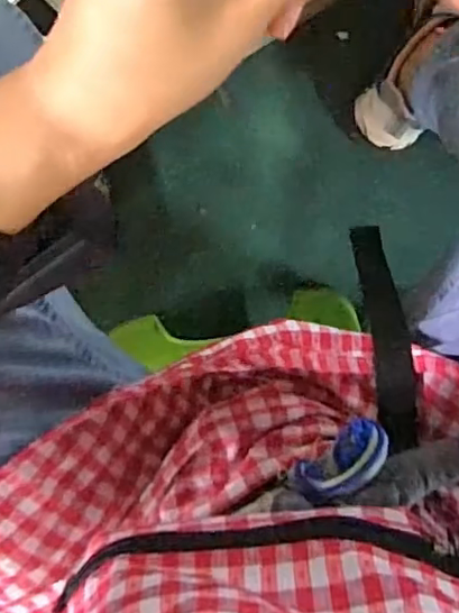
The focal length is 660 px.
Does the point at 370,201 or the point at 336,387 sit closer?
the point at 336,387

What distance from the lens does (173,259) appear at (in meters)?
0.776

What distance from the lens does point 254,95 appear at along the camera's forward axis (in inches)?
29.24

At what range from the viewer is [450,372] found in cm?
41.1

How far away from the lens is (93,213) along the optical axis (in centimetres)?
73.5

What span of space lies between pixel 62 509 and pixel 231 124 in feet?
1.576

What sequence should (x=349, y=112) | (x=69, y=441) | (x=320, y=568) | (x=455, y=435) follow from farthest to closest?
(x=349, y=112) → (x=455, y=435) → (x=69, y=441) → (x=320, y=568)

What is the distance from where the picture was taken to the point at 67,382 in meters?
0.399

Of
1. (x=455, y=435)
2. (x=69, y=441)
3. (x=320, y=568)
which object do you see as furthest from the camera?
(x=455, y=435)

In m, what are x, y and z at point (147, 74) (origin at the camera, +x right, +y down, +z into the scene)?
(-0.024, -0.068, 0.187)

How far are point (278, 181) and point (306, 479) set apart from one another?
442 mm

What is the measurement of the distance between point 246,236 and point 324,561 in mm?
499

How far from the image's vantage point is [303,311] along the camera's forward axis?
774 millimetres

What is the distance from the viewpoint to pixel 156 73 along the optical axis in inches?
7.36

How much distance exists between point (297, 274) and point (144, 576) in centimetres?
51.2

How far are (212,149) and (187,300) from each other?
0.177m

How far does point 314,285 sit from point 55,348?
43.2 centimetres

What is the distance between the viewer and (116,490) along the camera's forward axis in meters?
0.435

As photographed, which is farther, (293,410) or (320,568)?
(293,410)

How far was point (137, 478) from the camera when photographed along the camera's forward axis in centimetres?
44.5

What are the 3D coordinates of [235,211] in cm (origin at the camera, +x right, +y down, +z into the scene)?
(0.7, -11.2, 77.0)

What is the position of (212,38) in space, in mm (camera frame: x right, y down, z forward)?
(-5, -78, 184)

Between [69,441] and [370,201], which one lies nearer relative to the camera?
[69,441]
